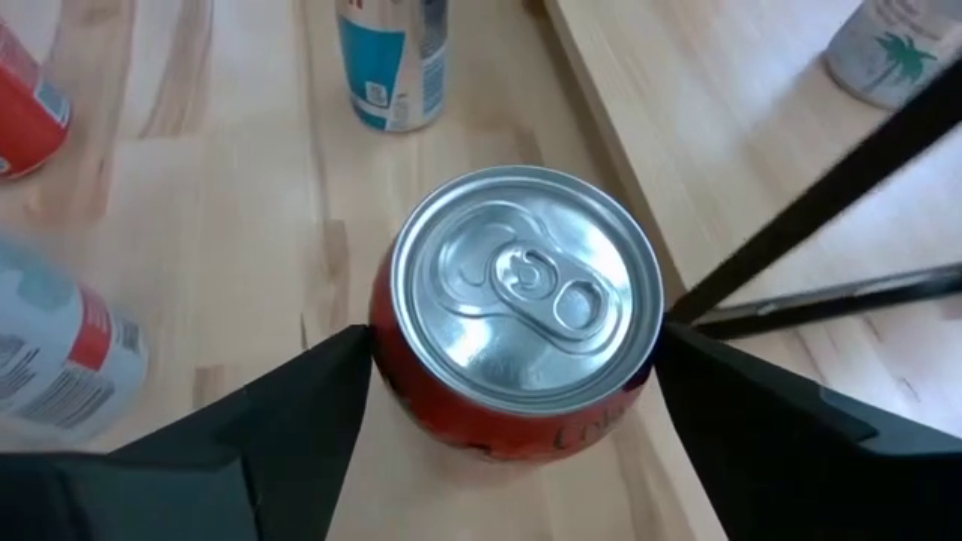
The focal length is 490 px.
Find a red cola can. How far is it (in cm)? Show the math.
Position in the image: (519, 307)
Edge pixels: (471, 448), (563, 173)
Span in pixels = √((563 − 471)² + (448 − 173)²) = 290 px
Physical span ≈ 6.1 cm
Depth = focal length × physical span ÷ span in pixels = 490 × 6.1 ÷ 290 = 10.3 cm
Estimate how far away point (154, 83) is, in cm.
26.7
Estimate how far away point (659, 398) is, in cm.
21.2
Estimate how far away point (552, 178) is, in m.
0.108
